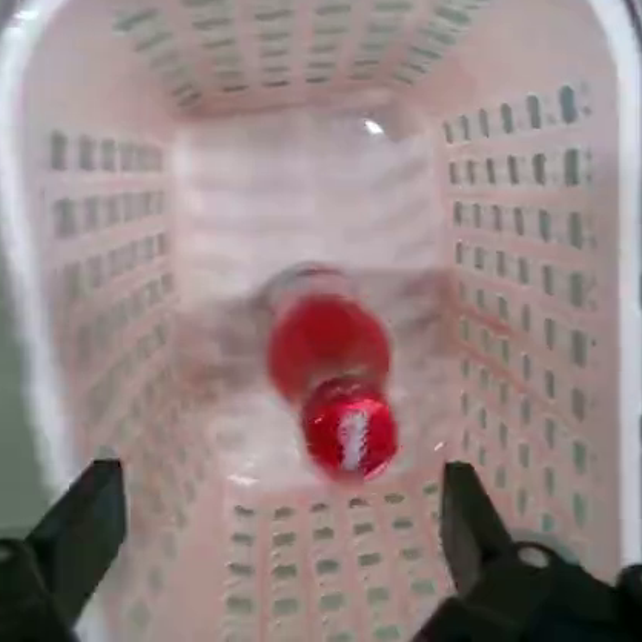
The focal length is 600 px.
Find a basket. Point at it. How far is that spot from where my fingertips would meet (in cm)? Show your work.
Where the fingertips would meet: at (285, 475), depth ≈ 15.6 cm
Basket: at (398, 97), depth ≈ 33.6 cm
Forward = object depth − fingertip depth = 33.6 − 15.6 = 18.0 cm
Right of the fingertips ≈ 5.4 cm
Down from the fingertips ≈ -15.5 cm
Total distance = √(forward² + right² + down²) = √(18.0² + 5.4² + (-15.5)²) = 24.4 cm
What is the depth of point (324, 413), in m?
0.15
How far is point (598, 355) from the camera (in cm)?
21.0
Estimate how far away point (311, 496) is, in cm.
36.9
